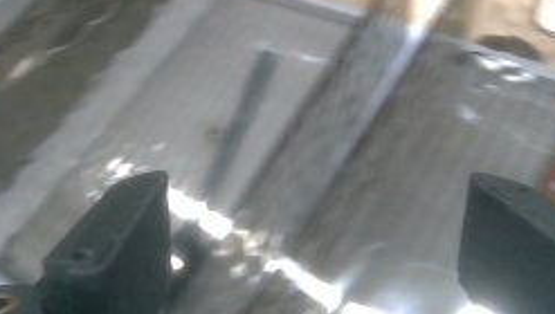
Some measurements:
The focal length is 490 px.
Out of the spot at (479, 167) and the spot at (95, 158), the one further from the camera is the spot at (95, 158).
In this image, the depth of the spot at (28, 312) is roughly 60 mm.
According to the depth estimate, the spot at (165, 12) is 351 mm from the camera.
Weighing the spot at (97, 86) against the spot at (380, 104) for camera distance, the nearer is the spot at (380, 104).
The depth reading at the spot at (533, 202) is 82 mm.
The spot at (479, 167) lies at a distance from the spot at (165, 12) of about 235 mm.
